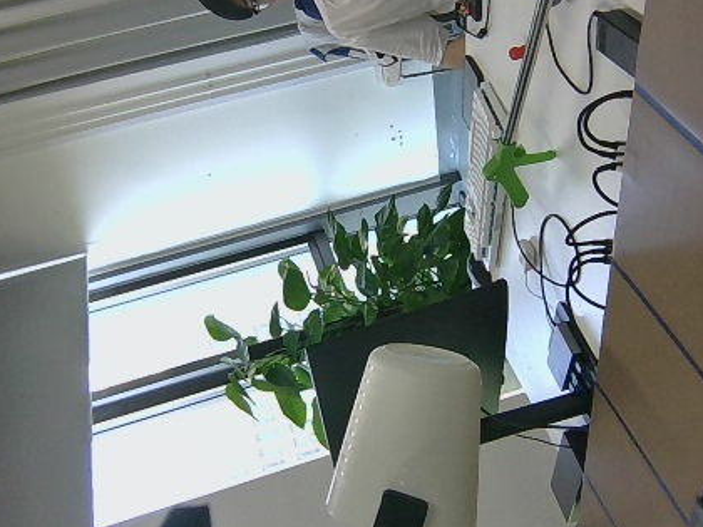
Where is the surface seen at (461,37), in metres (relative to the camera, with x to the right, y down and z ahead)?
(0.244, -0.503, 1.708)

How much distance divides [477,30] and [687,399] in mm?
767

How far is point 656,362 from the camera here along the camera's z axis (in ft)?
2.885

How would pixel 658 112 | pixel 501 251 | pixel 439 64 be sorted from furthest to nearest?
pixel 439 64 → pixel 501 251 → pixel 658 112

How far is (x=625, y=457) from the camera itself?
1052mm

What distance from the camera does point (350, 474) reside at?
44.2 cm

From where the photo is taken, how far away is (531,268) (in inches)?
56.06

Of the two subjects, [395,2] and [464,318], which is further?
[395,2]

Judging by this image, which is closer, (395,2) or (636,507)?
(636,507)

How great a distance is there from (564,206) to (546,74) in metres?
0.205

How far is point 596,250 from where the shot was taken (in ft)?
3.303

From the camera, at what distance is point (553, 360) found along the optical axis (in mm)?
1376

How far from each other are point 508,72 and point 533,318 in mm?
483

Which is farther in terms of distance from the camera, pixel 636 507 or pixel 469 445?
pixel 636 507

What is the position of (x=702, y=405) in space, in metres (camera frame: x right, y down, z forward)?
(0.367, 0.149, 0.804)

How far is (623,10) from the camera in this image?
0.865 meters

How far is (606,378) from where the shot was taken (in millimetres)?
1041

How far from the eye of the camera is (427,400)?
1.447ft

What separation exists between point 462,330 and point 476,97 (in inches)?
17.70

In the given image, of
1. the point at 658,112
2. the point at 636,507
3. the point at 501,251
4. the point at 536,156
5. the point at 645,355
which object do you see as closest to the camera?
the point at 658,112

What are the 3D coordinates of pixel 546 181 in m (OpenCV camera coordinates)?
(0.313, -0.132, 1.233)

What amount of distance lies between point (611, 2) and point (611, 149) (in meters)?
0.179

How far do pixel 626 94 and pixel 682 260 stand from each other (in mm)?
191
